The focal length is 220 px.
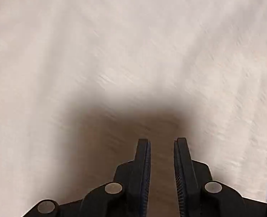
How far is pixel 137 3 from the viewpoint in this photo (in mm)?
234

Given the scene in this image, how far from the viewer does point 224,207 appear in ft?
0.21

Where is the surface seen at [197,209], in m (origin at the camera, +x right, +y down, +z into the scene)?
(0.022, 0.037, 0.071)

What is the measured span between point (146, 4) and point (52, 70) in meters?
0.13

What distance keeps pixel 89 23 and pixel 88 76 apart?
0.07 metres

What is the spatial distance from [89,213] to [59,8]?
11.22 inches

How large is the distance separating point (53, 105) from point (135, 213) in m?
0.18

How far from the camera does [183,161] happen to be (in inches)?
3.69

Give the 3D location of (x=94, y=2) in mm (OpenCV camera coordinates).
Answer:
(-53, -135, 257)

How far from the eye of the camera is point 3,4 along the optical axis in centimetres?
35.2

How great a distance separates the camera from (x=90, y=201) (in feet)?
0.24

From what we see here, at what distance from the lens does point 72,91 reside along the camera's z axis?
0.22m

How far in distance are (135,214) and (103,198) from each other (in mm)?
13

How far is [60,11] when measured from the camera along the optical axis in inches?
10.71

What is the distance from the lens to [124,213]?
0.238ft

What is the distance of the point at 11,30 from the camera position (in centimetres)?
30.2

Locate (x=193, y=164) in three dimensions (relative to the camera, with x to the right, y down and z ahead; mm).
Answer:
(26, 25, 92)
